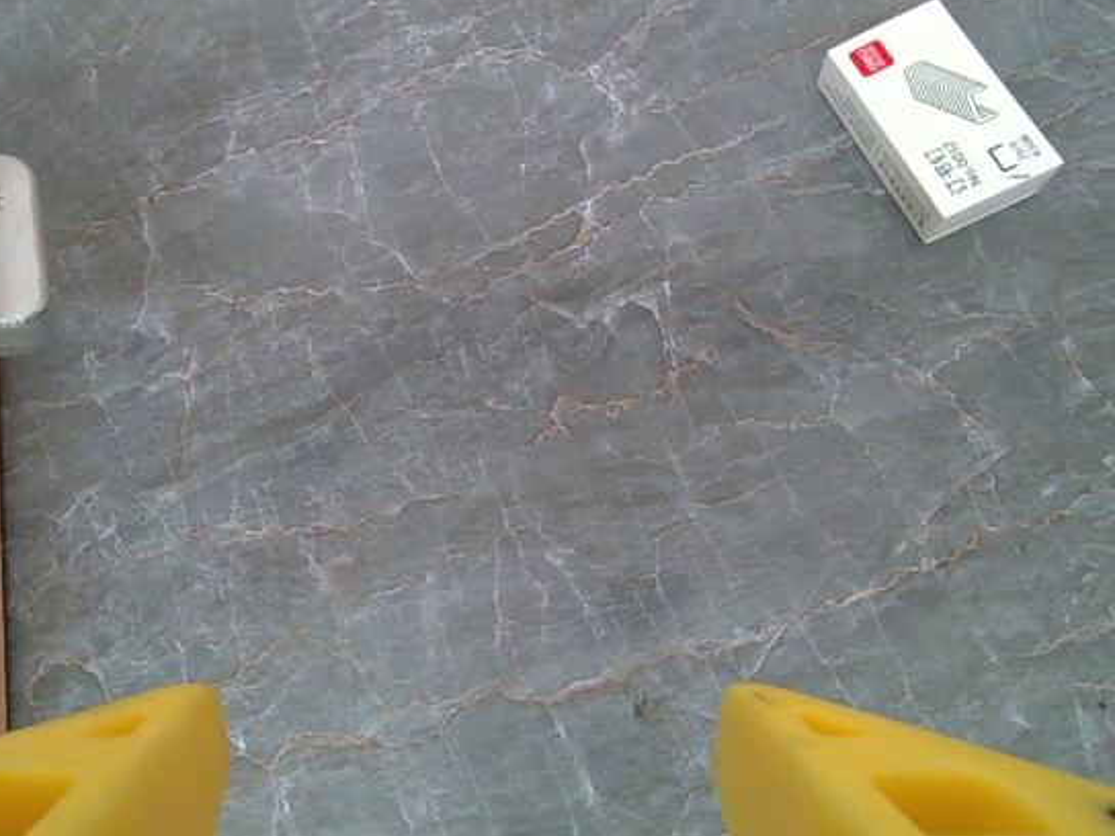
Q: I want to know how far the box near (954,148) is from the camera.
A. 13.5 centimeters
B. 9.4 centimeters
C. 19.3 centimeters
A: C. 19.3 centimeters
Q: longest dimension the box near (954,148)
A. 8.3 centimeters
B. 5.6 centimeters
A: B. 5.6 centimeters
